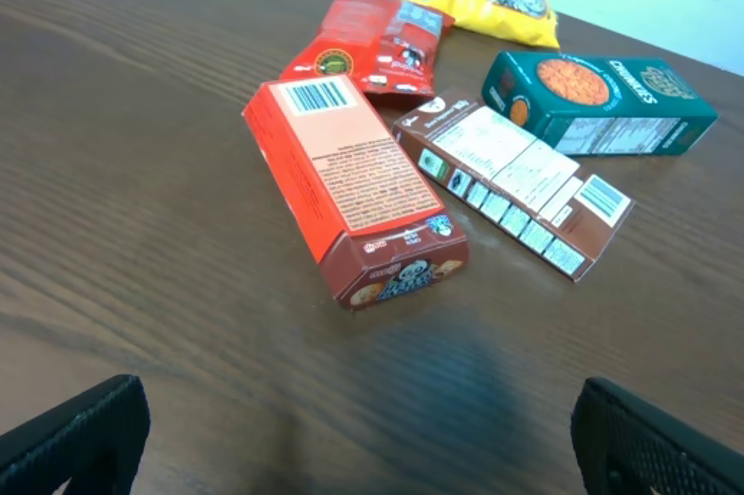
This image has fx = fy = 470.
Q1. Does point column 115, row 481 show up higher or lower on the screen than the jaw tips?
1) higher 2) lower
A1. 2) lower

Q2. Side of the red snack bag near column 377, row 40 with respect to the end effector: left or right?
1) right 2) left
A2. 1) right

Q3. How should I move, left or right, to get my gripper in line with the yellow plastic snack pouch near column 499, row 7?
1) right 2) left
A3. 1) right

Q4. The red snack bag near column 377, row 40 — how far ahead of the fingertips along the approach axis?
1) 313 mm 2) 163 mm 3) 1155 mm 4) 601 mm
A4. 1) 313 mm

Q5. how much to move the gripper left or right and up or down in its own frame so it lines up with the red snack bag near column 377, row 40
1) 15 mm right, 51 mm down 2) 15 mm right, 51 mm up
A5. 2) 15 mm right, 51 mm up

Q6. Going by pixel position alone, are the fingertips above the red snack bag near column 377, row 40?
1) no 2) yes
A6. 1) no

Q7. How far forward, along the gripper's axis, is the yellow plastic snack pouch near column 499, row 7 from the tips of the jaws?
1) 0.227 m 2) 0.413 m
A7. 2) 0.413 m

